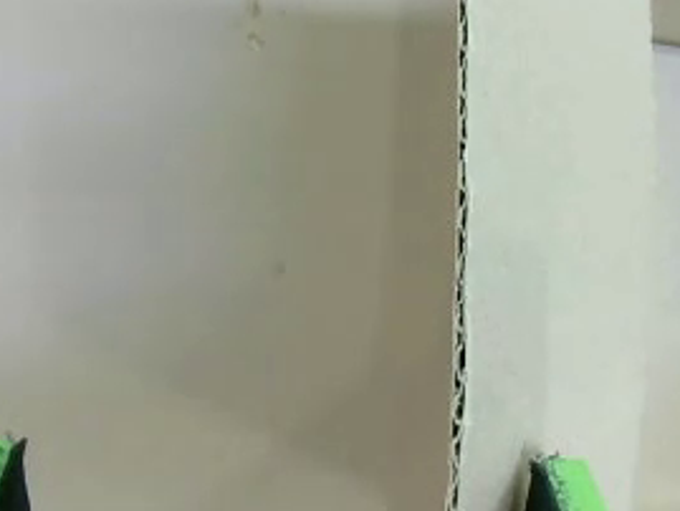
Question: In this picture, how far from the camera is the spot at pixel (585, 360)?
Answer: 0.165 m.

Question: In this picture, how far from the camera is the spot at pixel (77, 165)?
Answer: 0.295 m.

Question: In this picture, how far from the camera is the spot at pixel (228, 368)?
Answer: 0.311 m.

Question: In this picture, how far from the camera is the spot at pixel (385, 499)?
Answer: 0.327 m.

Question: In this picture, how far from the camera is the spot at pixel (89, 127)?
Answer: 0.296 m.

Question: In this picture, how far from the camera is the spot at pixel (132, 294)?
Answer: 0.302 m.

